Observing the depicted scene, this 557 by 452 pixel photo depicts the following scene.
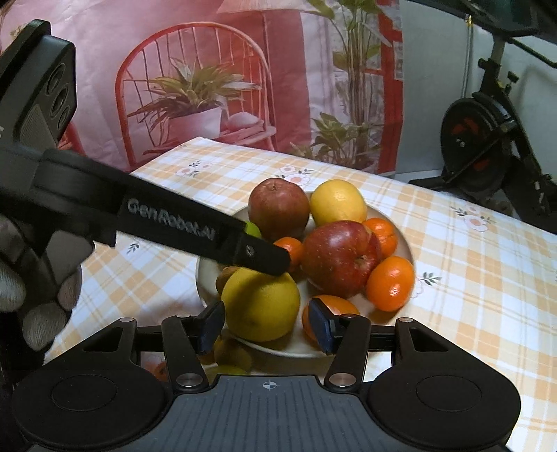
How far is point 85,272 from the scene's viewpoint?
281mm

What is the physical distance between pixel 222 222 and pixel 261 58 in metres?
0.658

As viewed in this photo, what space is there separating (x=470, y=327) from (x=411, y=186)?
0.776ft

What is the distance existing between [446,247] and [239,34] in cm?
64.5

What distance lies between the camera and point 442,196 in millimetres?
311

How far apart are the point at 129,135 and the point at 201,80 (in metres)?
0.234

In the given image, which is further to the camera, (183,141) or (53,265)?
(183,141)

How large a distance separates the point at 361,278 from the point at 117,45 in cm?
69.2

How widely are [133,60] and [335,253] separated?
63.8 cm

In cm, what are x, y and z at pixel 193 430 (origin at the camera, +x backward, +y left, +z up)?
(-4.0, 1.5, -3.7)

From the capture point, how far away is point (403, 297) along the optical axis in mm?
163

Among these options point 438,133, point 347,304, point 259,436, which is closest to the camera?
point 259,436

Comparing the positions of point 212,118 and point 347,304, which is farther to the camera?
point 212,118

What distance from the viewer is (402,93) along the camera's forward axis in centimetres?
71.4

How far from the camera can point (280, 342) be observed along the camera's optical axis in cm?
18.2

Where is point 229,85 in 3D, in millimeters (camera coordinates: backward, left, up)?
(-577, 96, 408)

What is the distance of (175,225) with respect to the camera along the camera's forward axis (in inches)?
3.30

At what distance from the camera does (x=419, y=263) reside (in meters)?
0.229

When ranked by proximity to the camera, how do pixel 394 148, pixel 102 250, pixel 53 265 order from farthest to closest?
1. pixel 394 148
2. pixel 102 250
3. pixel 53 265

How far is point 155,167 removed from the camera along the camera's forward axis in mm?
500

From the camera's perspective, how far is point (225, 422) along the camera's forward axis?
43 mm

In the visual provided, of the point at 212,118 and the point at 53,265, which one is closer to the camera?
the point at 53,265

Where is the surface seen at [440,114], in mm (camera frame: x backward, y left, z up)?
(-1043, -938, 697)
